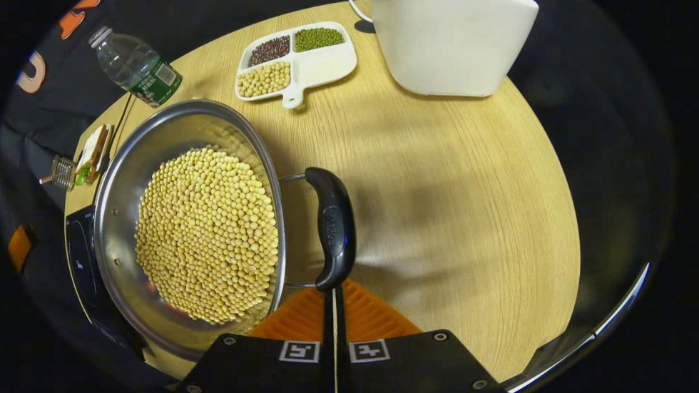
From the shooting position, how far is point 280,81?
0.738ft

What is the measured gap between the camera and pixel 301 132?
222 mm

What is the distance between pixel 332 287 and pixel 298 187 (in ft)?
0.385

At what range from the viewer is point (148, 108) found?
0.289 metres

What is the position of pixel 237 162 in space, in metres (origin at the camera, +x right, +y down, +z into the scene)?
(-0.115, -0.039, 0.213)

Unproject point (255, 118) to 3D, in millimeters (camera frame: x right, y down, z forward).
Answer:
(-109, -104, 237)

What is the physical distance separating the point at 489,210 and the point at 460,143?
0.254 feet

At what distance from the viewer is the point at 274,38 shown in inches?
10.71

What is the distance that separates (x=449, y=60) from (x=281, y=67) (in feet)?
0.653

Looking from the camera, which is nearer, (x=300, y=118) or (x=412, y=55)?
(x=412, y=55)

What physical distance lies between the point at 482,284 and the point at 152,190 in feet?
1.277

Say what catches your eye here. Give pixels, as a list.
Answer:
- cooktop (80, 254)
- pot (118, 205)

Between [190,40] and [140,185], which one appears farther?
[190,40]

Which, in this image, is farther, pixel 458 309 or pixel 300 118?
pixel 300 118

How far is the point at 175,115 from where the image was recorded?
18.0cm

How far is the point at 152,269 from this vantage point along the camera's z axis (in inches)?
7.55

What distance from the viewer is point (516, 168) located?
185 millimetres

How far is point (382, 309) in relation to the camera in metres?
0.102
